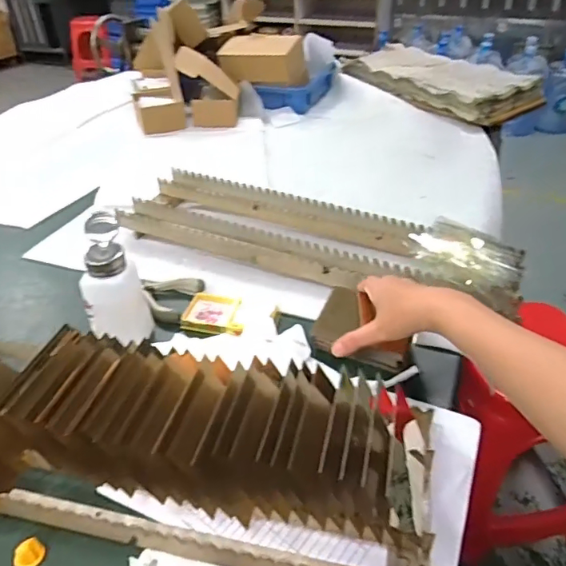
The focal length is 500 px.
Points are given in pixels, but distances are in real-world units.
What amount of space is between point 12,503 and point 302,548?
0.746ft

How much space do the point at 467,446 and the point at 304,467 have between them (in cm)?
20.8

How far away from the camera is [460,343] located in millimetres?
421

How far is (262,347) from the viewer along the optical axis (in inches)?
21.75

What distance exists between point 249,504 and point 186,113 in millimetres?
941

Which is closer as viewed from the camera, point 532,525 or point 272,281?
point 272,281

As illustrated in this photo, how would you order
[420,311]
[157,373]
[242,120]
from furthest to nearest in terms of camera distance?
[242,120]
[420,311]
[157,373]

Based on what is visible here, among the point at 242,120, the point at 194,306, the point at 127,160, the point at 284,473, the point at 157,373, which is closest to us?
the point at 284,473

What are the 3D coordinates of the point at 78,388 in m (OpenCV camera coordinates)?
(-0.164, 0.084, 0.401)

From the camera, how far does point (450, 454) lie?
46.5cm

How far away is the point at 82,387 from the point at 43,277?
391mm

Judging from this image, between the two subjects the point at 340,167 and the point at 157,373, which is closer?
the point at 157,373

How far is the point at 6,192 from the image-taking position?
904 millimetres

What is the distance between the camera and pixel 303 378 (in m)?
0.408

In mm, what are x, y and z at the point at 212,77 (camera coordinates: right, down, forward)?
(-155, -449, 1091)

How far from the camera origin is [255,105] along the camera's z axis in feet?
3.800

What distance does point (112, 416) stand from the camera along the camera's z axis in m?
0.376

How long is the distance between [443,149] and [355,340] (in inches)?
23.45

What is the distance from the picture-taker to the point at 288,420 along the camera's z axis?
36.5 centimetres

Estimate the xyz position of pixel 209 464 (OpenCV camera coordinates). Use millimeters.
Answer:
(-50, 123, 339)

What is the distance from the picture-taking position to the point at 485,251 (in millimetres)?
625

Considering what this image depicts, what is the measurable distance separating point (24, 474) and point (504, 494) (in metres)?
1.124

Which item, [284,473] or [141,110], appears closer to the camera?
[284,473]
